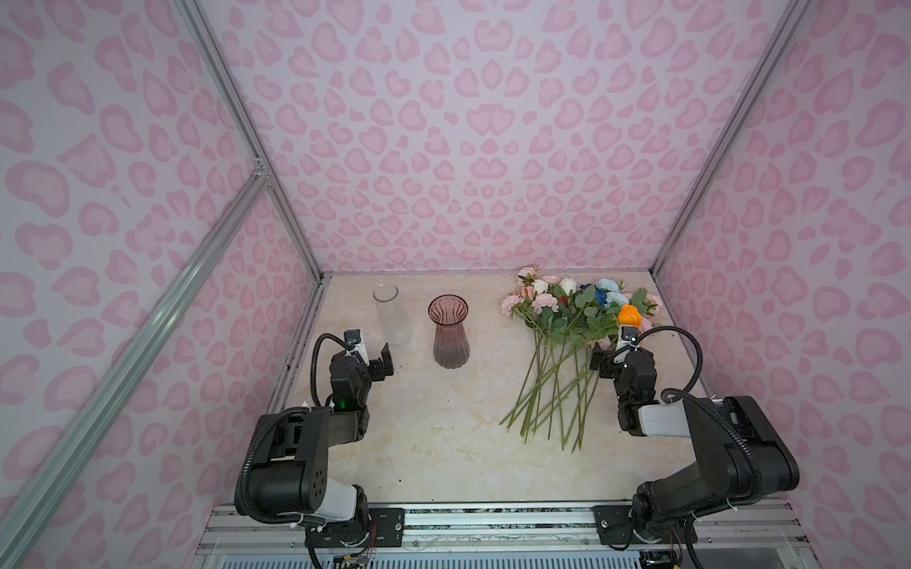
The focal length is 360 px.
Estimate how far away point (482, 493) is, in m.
0.798
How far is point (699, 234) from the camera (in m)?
1.054
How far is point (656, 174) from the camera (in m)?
0.994
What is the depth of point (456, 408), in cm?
92.3
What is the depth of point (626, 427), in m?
0.711
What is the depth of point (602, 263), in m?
1.254
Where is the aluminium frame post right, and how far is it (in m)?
(686, 216), 1.066 m
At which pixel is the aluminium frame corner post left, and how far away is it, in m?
(231, 97), 0.807 m
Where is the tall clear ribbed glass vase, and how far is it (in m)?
(385, 292), 0.921 m
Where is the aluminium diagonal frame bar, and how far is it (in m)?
(114, 380), 0.541 m
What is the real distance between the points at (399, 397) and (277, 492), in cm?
52.0
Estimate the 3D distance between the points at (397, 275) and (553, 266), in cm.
54.9
